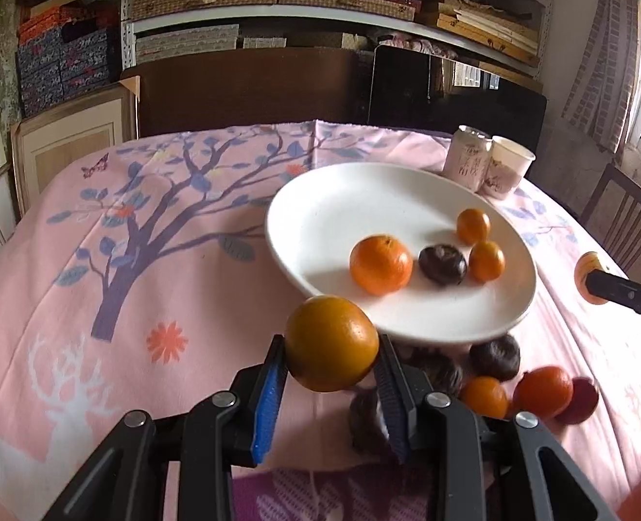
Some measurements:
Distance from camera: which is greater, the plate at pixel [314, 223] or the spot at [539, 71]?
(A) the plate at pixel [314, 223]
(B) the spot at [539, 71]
(B)
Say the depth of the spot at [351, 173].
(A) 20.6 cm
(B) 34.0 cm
(B)
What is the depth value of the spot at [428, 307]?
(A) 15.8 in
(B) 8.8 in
(B)
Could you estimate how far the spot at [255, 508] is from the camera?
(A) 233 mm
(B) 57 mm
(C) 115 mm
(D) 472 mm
(C)
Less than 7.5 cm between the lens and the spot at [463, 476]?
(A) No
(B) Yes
(B)
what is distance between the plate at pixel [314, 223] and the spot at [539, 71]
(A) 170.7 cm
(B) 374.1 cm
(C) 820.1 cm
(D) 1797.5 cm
(A)
